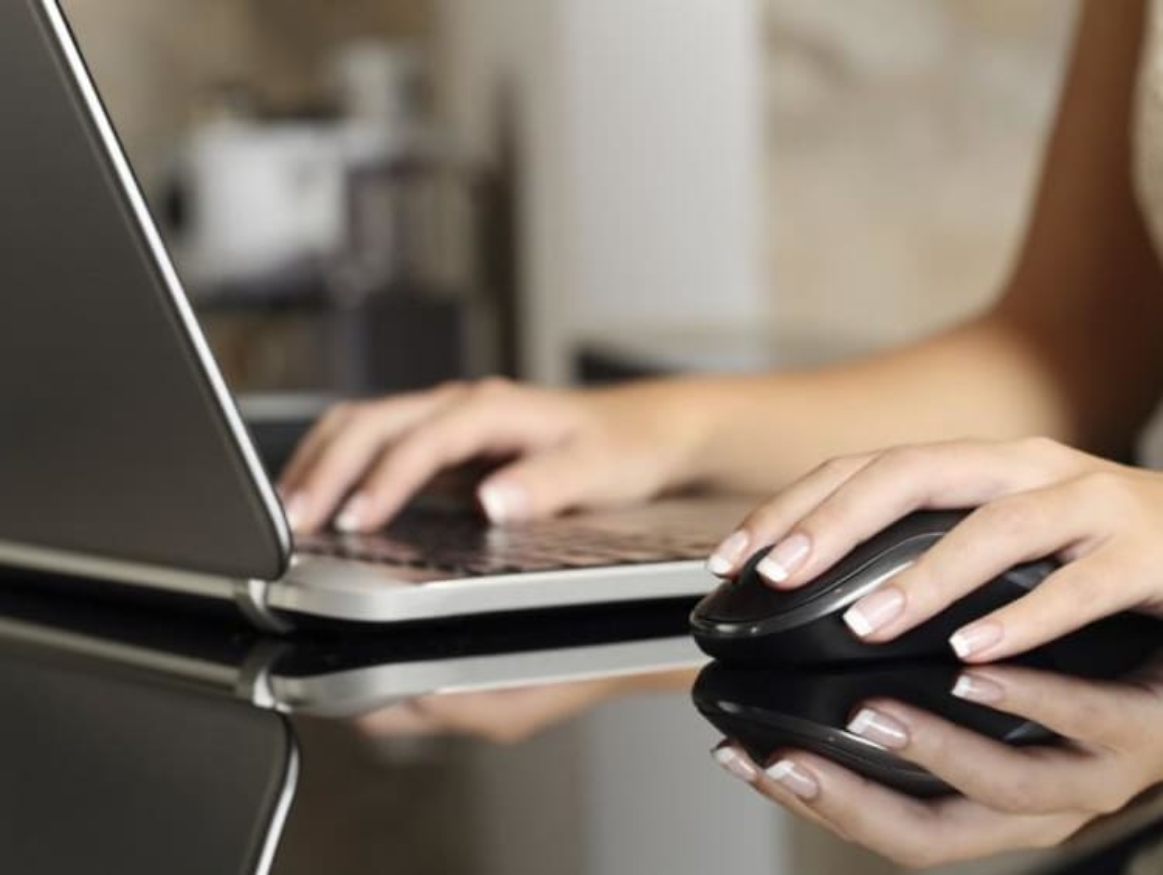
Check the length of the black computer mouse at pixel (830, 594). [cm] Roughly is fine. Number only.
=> 9
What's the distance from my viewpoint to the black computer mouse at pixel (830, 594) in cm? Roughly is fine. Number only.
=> 83
